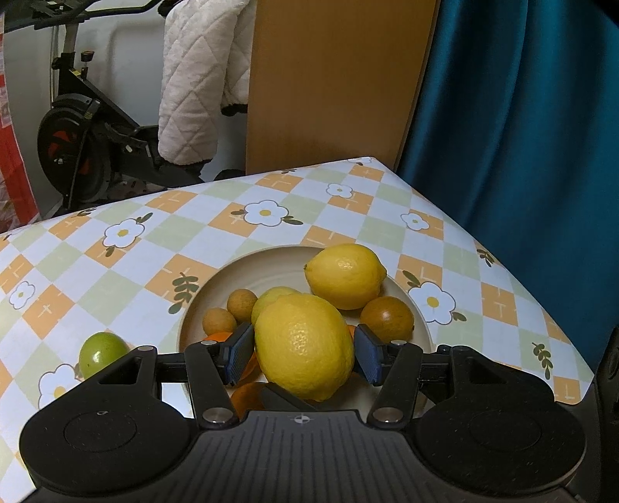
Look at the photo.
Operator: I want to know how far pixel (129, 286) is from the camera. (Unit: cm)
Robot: It's 24.4 cm away.
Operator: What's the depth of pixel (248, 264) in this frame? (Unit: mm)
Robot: That's 253 mm.
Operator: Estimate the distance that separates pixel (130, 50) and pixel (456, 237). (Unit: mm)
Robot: Around 1325 mm.
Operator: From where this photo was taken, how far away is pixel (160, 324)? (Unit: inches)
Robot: Pixel (160, 324) sits about 8.8 in away.
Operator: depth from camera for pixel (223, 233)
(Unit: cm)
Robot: Pixel (223, 233) sits about 31.4 cm away.
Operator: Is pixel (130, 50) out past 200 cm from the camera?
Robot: no
